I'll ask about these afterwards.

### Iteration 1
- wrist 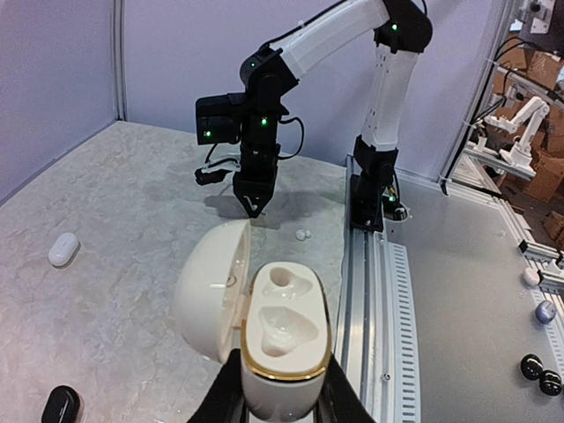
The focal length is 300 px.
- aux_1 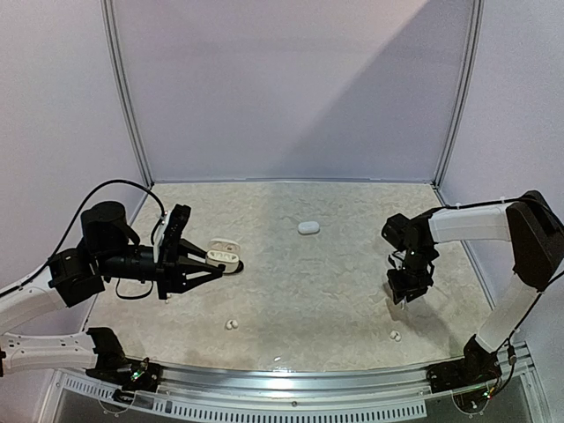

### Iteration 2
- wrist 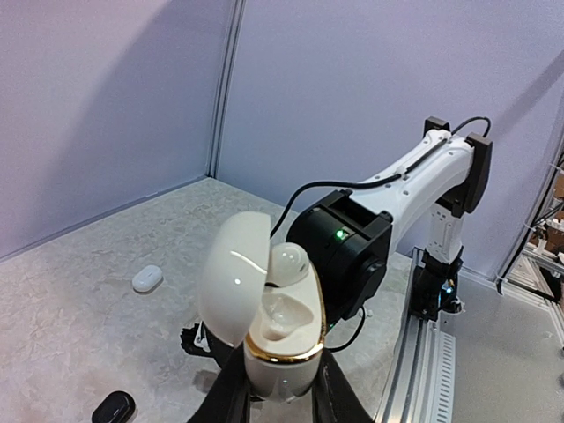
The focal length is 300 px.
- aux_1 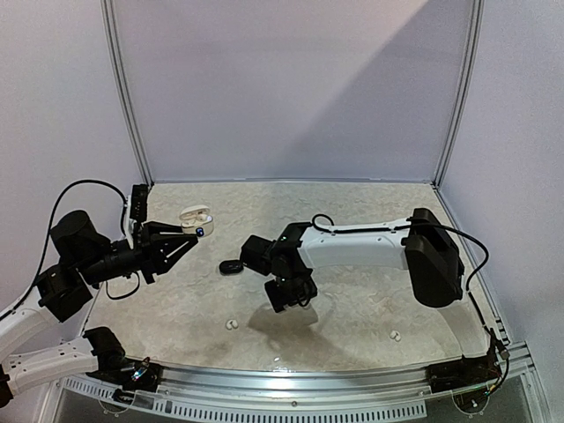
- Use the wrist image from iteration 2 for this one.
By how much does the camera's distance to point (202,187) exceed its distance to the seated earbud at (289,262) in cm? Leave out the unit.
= 84.2

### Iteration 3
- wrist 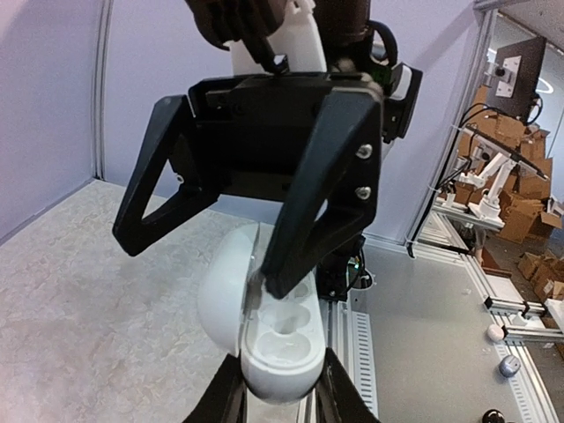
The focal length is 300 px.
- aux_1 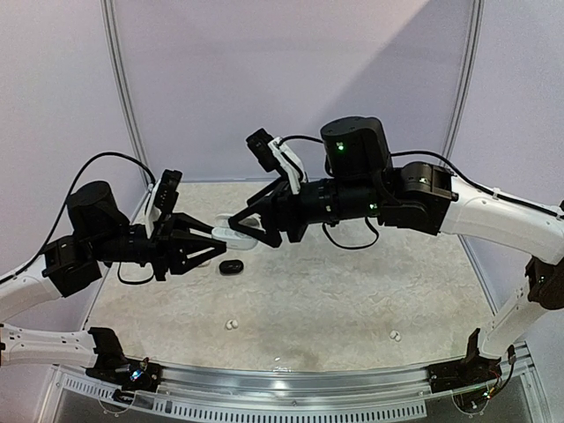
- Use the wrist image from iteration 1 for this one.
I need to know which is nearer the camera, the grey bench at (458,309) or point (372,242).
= grey bench at (458,309)
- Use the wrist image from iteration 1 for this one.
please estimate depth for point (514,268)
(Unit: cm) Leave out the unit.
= 54.3
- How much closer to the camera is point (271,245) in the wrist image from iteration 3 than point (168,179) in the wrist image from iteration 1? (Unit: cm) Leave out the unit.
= 52.4
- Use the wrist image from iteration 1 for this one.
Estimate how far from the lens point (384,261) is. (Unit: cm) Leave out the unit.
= 51.3
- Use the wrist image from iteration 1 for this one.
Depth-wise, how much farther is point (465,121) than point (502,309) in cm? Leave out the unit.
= 22.6
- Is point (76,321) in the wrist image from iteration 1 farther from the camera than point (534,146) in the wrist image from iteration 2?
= no
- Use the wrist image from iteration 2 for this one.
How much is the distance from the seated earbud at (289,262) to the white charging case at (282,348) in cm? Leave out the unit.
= 2.2
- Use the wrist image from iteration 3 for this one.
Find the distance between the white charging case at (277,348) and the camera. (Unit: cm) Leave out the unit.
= 7.3
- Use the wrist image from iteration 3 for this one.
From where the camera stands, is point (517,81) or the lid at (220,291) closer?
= lid at (220,291)
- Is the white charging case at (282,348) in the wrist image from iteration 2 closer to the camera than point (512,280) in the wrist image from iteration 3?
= yes
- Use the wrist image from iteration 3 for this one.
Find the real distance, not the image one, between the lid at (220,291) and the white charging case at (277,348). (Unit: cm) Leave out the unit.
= 2.5
